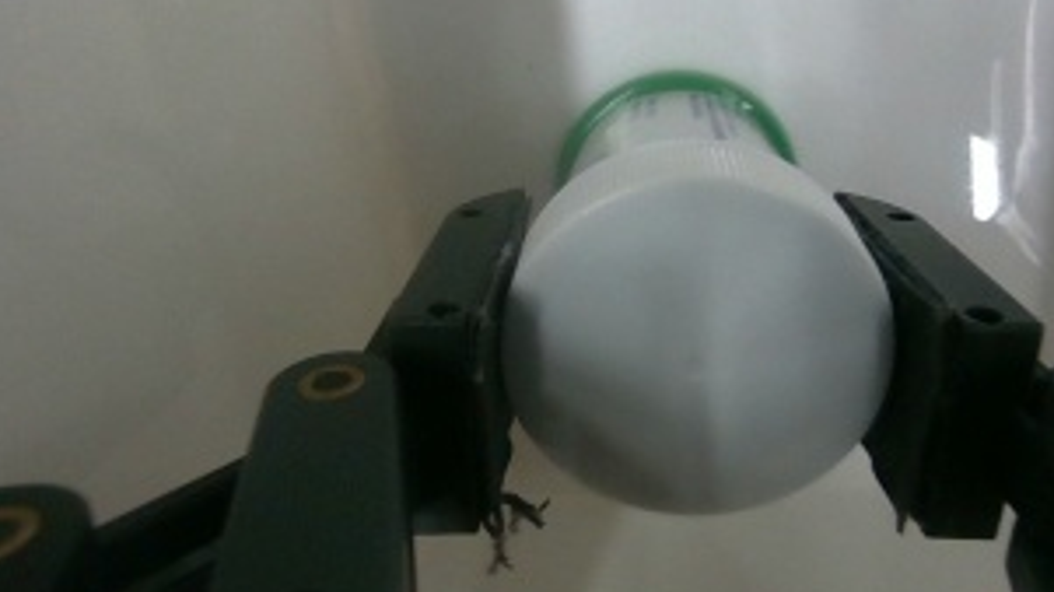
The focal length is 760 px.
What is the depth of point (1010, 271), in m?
0.135
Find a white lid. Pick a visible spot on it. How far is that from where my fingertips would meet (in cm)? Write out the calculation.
Where the fingertips would meet: at (661, 264), depth ≈ 11.2 cm
White lid: at (698, 320), depth ≈ 7.8 cm
Ahead = object depth − fingertip depth = 7.8 − 11.2 = -3.4 cm
Right of the fingertips ≈ 0.1 cm
Down from the fingertips ≈ 0.4 cm
Total distance = √(ahead² + right² + down²) = √((-3.4)² + 0.1² + 0.4²) = 3.4 cm
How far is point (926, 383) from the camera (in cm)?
7.6
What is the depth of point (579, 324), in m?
0.079
